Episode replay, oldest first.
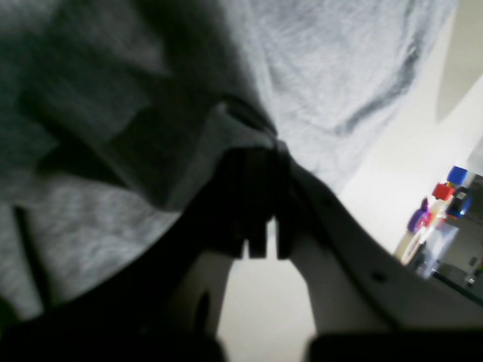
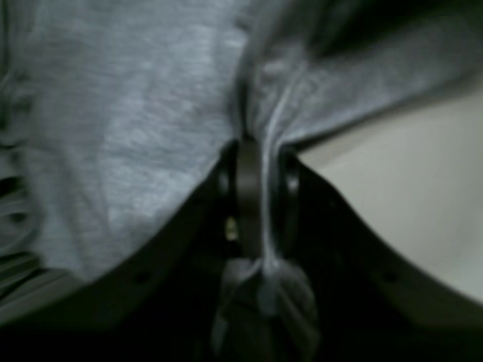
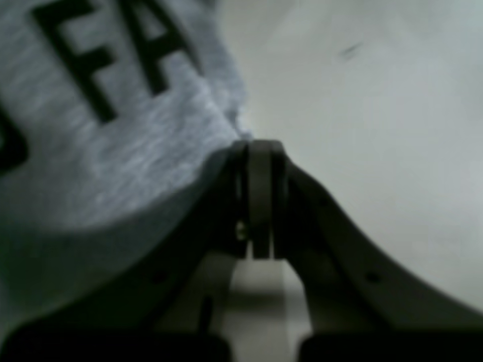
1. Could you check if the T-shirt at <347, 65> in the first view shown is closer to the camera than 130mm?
No.
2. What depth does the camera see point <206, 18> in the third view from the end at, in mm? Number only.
101
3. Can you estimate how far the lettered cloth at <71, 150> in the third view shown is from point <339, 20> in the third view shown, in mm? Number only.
107
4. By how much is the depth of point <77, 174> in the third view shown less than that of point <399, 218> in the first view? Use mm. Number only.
391
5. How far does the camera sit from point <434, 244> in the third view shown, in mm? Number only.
89
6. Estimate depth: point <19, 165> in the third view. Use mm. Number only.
111
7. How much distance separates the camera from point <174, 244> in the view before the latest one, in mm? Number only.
67
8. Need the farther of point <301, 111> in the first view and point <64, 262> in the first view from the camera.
point <301, 111> in the first view
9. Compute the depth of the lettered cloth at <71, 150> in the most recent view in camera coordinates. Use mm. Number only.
109
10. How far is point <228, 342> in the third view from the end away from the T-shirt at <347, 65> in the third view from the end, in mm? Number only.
260
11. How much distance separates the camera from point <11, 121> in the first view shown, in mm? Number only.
84
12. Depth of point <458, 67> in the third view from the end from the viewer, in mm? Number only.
363
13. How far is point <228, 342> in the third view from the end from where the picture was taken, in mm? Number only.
261
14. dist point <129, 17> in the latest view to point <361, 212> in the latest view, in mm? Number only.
109
